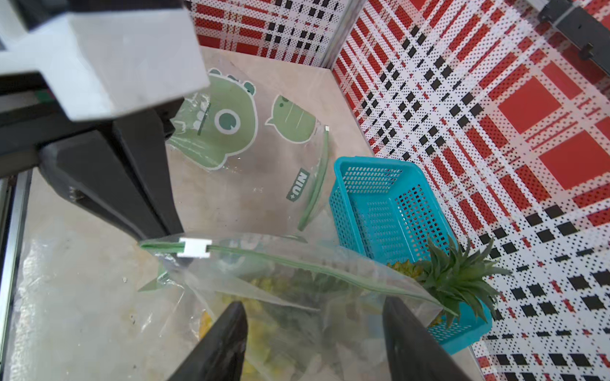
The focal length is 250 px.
The segment joining the surface at 197,49 and the surface at 41,308 has a length of 41.7cm.
The range from the camera to the surface at 33,51 is 6.6cm.
Measured from the camera, the surface at 410,8 is 60.0cm away.
Relative to the camera, the surface at 289,227 sits at a depth of 51.2cm.
